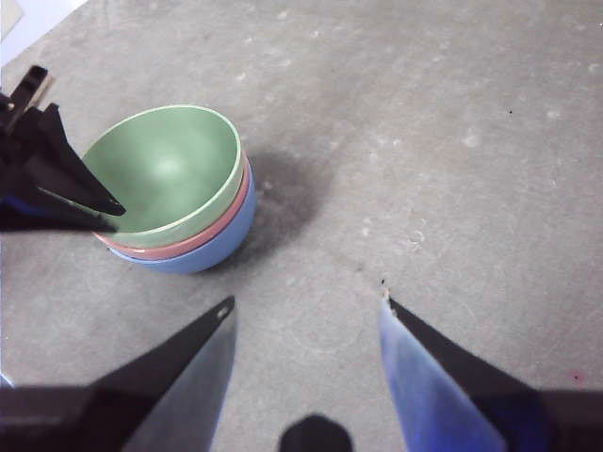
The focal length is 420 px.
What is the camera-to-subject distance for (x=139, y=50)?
0.66 m

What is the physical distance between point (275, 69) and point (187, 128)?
0.21 meters

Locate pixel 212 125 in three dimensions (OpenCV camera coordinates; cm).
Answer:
(-9.0, -9.2, 39.5)

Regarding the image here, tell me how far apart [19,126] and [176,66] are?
0.38m

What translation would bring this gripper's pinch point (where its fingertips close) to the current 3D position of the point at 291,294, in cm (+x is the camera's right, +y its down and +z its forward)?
(-1.6, 3.8, 25.8)

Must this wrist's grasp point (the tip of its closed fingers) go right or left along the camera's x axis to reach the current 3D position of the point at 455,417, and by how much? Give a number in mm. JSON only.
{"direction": "right", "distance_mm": 28}

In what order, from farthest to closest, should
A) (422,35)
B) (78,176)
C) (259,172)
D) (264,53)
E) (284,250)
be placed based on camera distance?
(264,53), (422,35), (259,172), (284,250), (78,176)

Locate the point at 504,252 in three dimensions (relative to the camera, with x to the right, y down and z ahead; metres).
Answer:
(0.170, 0.025, 0.372)

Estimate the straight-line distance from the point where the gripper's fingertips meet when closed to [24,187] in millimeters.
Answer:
232

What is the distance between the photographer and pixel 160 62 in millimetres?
633

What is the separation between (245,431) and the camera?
1.108 feet

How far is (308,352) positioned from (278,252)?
0.340 feet

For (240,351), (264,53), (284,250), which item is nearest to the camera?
(240,351)

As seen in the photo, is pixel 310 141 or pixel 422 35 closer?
pixel 310 141

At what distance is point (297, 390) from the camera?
0.35 metres

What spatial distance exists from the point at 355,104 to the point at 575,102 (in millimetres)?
231

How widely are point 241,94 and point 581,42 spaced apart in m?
0.41

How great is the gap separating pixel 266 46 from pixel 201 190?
0.891ft

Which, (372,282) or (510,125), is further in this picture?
(510,125)

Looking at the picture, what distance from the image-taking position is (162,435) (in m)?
0.08

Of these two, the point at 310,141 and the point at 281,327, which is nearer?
the point at 281,327

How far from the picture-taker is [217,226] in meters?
0.35

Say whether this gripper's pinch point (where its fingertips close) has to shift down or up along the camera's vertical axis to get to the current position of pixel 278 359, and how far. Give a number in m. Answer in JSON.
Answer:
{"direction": "down", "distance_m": 0.089}

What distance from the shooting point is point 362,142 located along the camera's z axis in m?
0.47

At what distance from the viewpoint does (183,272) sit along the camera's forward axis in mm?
372

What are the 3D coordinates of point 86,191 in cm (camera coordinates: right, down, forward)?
(-16.6, -2.5, 31.9)

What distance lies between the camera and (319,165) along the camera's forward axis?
1.535ft
